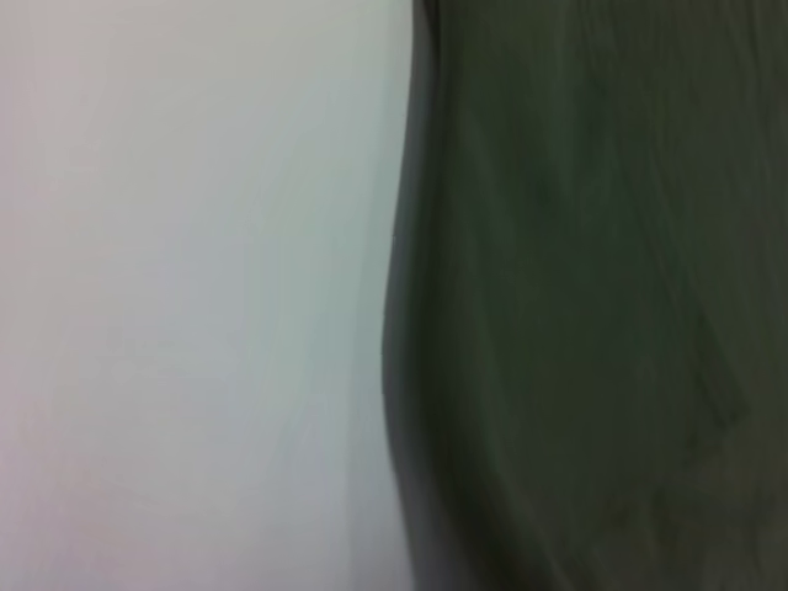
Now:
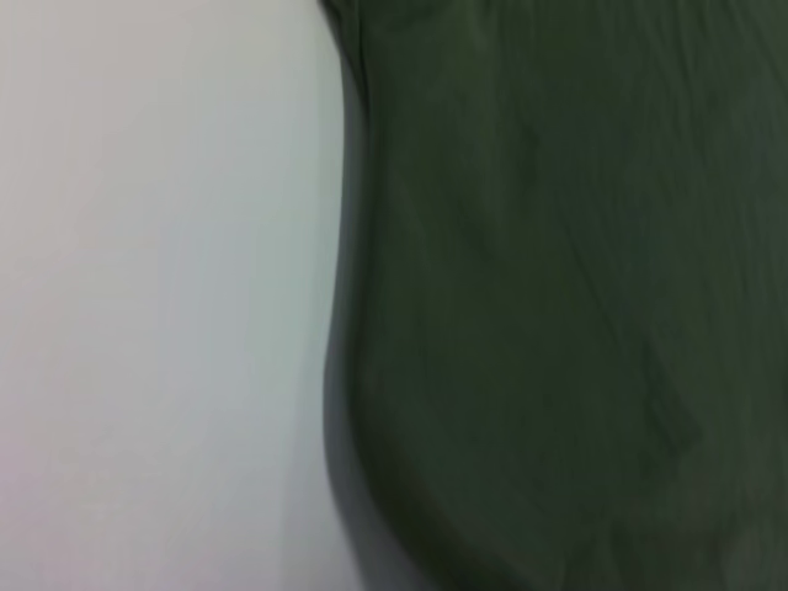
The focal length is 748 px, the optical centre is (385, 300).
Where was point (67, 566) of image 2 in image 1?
[119, 469]
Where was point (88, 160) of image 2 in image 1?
[157, 57]
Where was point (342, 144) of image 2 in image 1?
[411, 72]
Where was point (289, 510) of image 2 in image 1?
[340, 438]
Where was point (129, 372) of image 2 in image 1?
[190, 280]
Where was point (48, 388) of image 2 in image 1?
[109, 286]
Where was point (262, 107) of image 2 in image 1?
[333, 23]
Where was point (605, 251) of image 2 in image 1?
[665, 213]
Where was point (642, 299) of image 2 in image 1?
[698, 266]
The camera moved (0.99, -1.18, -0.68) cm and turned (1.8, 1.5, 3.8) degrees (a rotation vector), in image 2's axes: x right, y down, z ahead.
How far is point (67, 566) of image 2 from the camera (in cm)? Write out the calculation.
Same point in image 1: (119, 469)
Lens distortion: small
With the camera's turn undone = (119, 469) rotated by (-1.8, -1.5, -3.8) degrees = (107, 514)
Disparity in y = 514 - 566 = -52 px
Pixels from centre = 514 - 300 = 214 px
Depth = (focal length · move down - pixels from centre · move ahead) / disparity = (748 · (-1.18) - 214 · (-0.68)) / (-52) = (-882.64 - (-145.52)) / (-52) = -737.12 / (-52) = 14.2 cm
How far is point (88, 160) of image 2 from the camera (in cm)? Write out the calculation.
Same point in image 1: (157, 57)
Lens distortion: small
With the camera's turn undone = (157, 57) rotated by (-1.8, -1.5, -3.8) degrees = (123, 97)
Disparity in y = 97 - 160 = -63 px
Pixels from centre = 97 - 300 = -203 px
Depth = (focal length · move down - pixels from centre · move ahead) / disparity = (748 · (-1.18) - (-203) · (-0.68)) / (-63) = (-882.64 - 138.04) / (-63) = -1020.68 / (-63) = 16.2 cm
